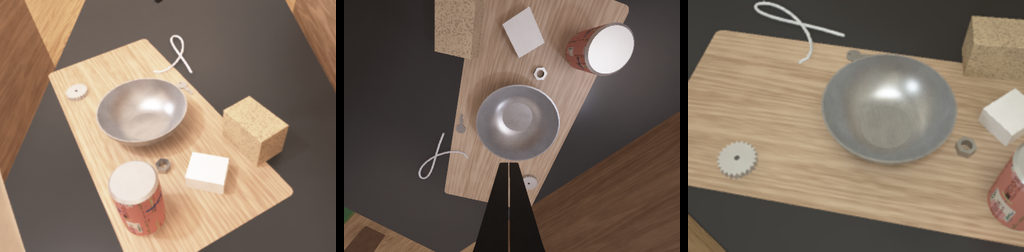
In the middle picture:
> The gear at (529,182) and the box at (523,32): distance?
15.5 inches
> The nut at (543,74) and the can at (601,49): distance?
5.1 inches
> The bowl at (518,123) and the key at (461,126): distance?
5.9 inches
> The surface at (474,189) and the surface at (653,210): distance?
22.2 inches
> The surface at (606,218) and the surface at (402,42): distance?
31.6 inches
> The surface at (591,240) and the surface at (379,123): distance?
30.1 inches
